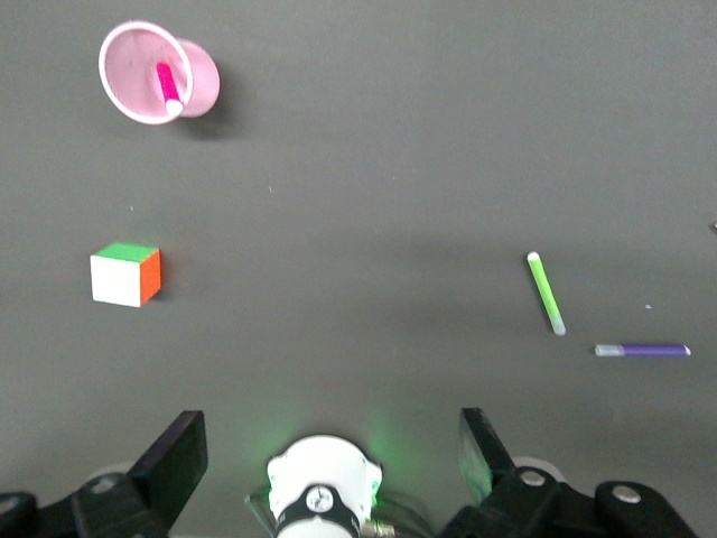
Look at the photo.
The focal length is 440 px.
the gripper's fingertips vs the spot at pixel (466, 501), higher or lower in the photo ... Higher
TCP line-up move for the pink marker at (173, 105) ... Left: 7 inches, up: 8 inches
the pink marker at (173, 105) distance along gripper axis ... 11 inches
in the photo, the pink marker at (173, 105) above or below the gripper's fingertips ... Above
